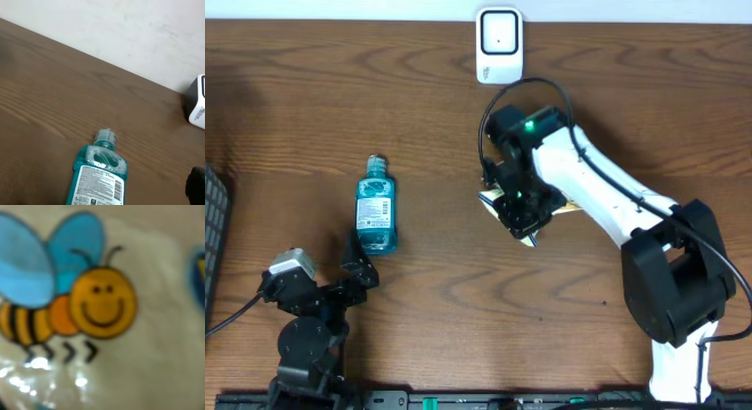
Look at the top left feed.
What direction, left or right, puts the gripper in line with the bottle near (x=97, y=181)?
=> right
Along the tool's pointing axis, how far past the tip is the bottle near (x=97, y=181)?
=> ~0.105 m
